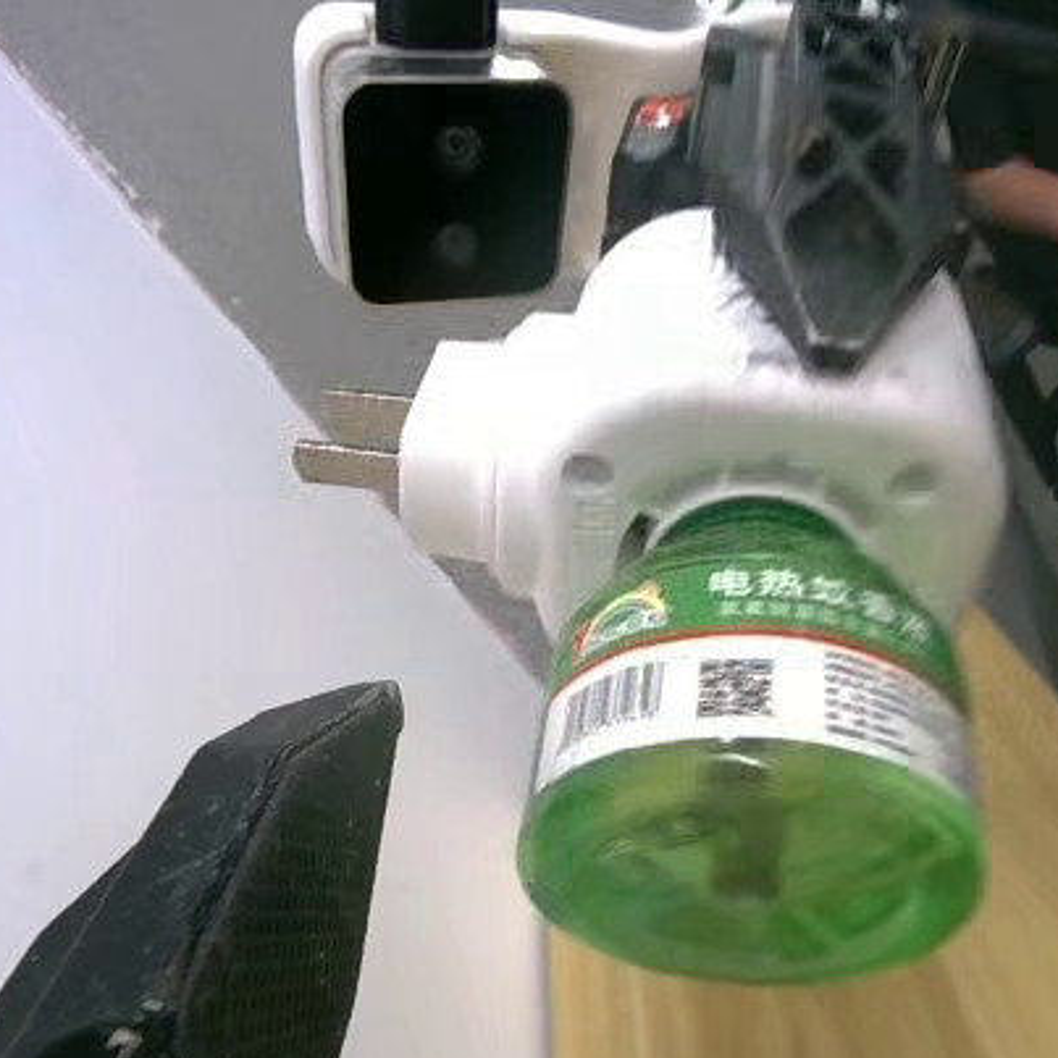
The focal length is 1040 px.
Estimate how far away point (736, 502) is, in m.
0.108
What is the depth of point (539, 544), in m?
0.116
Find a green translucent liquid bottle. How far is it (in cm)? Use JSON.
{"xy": [752, 812], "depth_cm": 8.7}
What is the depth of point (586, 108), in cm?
18.2
